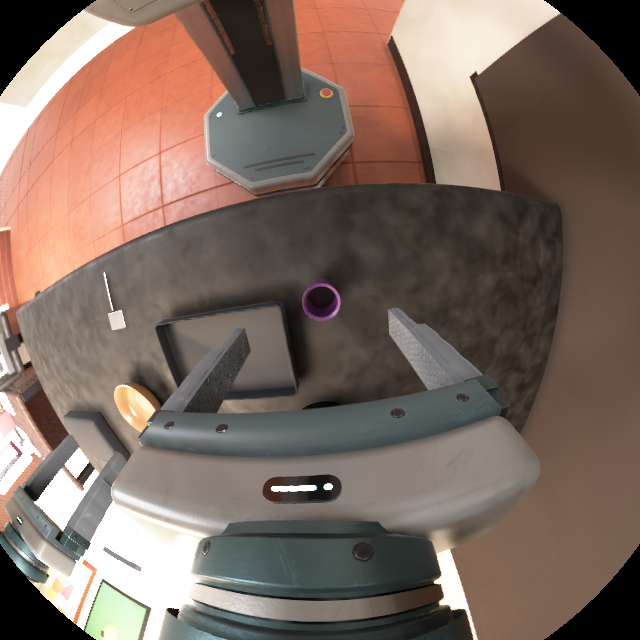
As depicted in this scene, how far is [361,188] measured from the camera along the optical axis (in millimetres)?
292

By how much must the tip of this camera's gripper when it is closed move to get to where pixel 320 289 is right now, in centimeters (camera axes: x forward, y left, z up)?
(12.5, -0.3, 5.3)

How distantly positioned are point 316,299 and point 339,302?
55 millimetres

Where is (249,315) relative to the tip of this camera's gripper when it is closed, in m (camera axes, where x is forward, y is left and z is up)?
(0.131, 0.102, 0.016)

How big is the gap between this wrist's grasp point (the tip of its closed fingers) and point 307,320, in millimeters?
144

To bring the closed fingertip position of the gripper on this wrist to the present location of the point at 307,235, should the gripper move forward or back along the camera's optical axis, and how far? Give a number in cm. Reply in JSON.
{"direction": "forward", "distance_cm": 10.3}

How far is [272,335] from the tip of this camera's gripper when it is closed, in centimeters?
15.8

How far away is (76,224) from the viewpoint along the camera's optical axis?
88.4cm

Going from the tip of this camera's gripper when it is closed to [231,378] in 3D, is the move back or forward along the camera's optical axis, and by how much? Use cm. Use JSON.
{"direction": "back", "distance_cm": 4.7}

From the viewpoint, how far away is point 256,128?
24.31 inches

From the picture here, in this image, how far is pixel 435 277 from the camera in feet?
1.085

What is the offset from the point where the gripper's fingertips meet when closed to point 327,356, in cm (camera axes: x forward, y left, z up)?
(16.2, -1.4, -4.8)

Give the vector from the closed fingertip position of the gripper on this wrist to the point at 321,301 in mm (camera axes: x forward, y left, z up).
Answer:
(130, -5, 36)

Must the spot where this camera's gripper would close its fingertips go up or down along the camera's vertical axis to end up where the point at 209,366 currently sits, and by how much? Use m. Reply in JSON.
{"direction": "down", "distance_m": 0.020}

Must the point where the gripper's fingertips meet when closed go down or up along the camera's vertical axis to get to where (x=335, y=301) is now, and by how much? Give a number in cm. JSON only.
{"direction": "up", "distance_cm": 3.5}

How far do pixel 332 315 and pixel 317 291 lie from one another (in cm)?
5.4

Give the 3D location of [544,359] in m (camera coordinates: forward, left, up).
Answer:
(0.390, -0.558, -0.098)

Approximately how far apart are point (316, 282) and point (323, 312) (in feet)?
0.138

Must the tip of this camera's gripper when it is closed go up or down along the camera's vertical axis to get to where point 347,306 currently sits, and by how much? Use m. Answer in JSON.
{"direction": "up", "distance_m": 0.030}

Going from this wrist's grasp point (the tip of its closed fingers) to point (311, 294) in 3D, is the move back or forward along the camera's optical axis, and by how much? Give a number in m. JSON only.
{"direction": "forward", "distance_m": 0.127}
